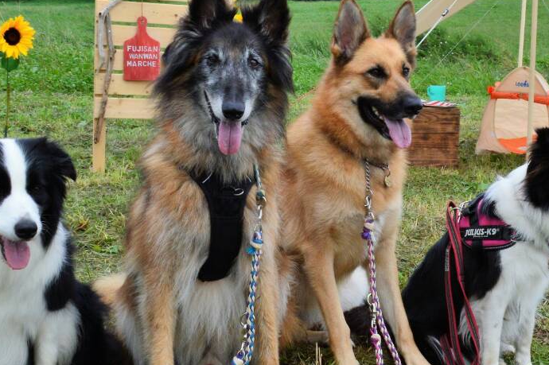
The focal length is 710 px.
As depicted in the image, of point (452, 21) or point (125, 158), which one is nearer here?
point (125, 158)

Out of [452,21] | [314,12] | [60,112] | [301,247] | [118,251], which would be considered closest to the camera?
[301,247]

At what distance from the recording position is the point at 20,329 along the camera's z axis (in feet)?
10.6

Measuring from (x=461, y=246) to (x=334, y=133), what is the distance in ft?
2.94

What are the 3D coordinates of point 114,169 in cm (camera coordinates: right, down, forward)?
(-165, -15, 780)

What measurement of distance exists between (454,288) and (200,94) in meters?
1.66

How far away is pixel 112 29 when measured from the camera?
26.0ft

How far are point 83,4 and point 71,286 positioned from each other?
3279 centimetres

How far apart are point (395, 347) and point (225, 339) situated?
0.90 meters

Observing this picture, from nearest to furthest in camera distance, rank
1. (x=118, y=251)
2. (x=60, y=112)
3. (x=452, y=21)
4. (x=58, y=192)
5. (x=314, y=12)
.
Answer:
(x=58, y=192), (x=118, y=251), (x=60, y=112), (x=452, y=21), (x=314, y=12)

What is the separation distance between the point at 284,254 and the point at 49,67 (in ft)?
40.3

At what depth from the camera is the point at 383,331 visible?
3.68 m

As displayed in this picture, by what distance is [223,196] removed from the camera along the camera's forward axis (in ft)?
10.6

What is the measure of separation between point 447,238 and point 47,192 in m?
1.98

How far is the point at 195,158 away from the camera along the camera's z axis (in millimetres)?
3254

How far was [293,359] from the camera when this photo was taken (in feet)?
12.9

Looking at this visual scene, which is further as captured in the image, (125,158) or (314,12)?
(314,12)

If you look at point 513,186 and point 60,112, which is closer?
point 513,186

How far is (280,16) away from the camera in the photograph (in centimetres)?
325

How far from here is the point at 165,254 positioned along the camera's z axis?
322cm

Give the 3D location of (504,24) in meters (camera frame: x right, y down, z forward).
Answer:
(7.89, -5.43, 23.35)

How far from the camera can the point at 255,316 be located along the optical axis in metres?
3.36

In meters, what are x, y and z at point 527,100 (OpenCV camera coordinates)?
(3.18, -1.02, 8.56)
